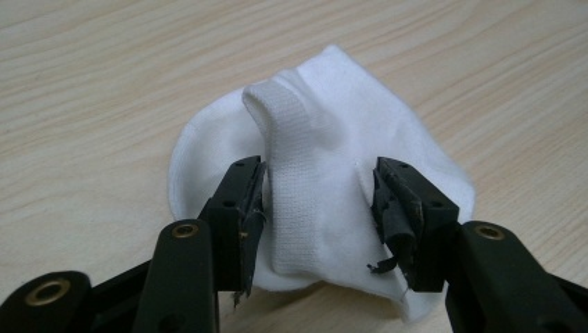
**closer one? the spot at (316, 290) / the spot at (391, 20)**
the spot at (316, 290)

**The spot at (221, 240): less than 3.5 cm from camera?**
no

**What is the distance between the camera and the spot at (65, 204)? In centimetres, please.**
10.7 cm

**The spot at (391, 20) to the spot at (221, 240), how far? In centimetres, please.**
15.2 cm

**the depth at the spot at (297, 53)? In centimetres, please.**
14.7 cm

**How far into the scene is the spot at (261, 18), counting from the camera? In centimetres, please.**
15.5 cm

